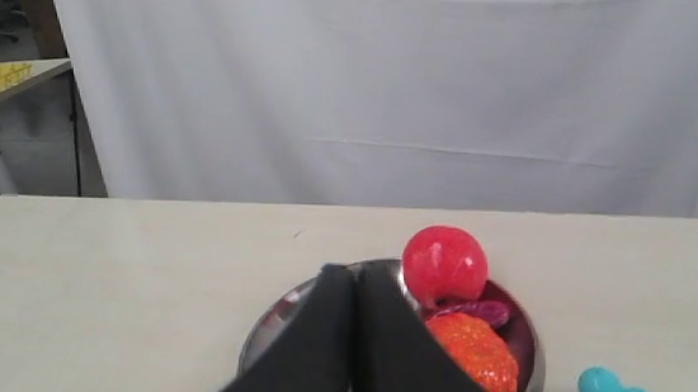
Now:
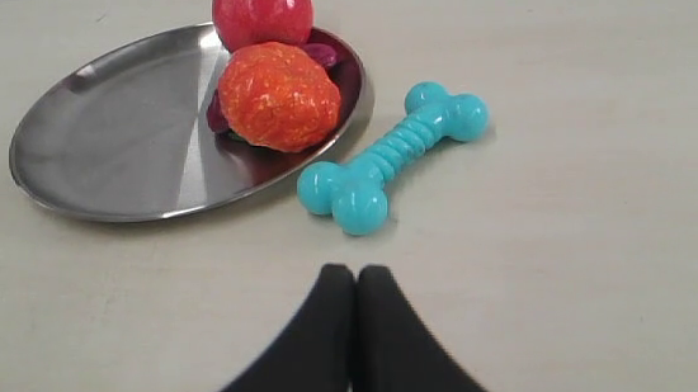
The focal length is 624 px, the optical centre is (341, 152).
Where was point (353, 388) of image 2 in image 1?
on the gripper
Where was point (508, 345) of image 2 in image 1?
out of view
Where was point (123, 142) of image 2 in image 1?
hidden
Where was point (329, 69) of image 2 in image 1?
[503, 328]
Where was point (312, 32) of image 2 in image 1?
[486, 285]
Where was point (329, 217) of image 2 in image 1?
out of view
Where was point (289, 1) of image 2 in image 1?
[468, 261]
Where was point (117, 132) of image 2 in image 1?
hidden
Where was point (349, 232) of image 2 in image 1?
out of view
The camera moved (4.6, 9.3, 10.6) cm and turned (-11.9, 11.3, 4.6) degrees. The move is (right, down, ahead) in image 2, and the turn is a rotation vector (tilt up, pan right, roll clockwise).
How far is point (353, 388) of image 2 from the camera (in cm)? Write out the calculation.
In image 1: it moves with the camera, so can't triangulate
Depth by eye ≈ 10.5 cm
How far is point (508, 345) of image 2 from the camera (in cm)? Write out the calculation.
In image 1: out of view, so can't triangulate
Depth by eye ≈ 29.0 cm
